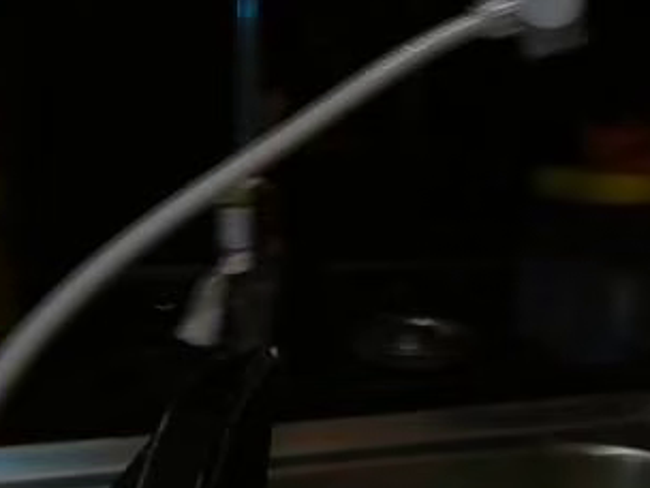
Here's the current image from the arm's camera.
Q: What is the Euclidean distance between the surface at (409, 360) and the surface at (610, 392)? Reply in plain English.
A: 13.0 centimetres
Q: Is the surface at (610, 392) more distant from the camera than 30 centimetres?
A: Yes.
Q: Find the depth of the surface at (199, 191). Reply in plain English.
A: Approximately 38.9 centimetres.
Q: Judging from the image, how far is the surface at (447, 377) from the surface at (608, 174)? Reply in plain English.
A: They're about 16.2 centimetres apart.
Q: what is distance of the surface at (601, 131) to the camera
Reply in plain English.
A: Looks like 53.6 centimetres.
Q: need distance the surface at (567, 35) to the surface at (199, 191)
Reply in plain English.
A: 18.6 centimetres or so.
